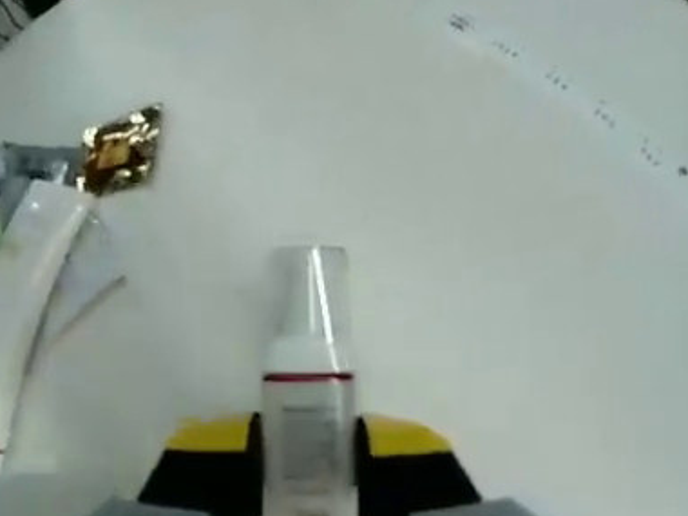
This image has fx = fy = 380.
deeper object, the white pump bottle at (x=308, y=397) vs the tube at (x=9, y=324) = the tube
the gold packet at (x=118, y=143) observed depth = 20 cm
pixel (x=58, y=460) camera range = 13 cm
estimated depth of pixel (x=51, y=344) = 15 cm
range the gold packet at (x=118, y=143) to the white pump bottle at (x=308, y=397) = 19 cm
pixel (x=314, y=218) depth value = 17 cm
